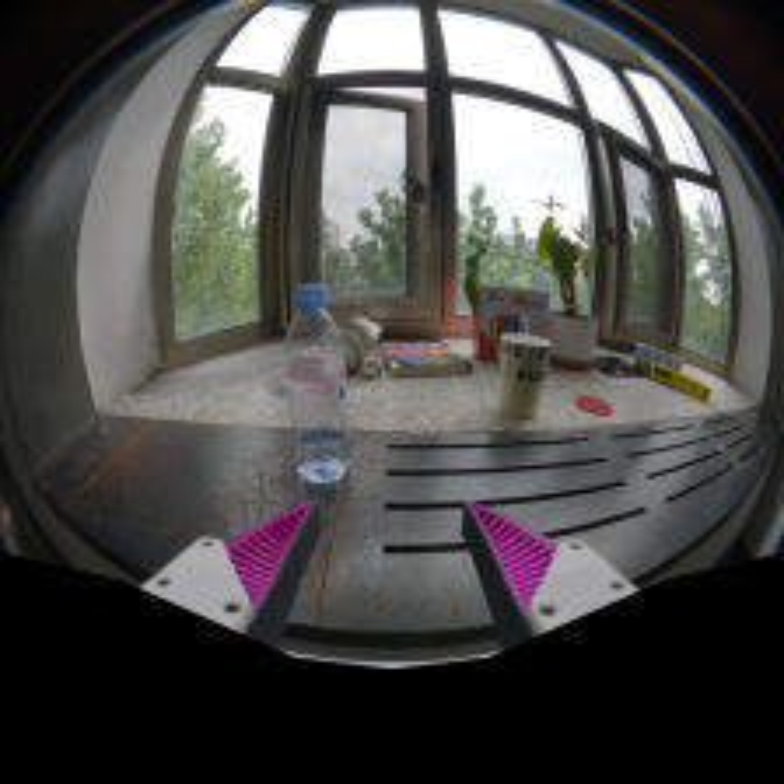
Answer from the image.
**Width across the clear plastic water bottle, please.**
56 mm

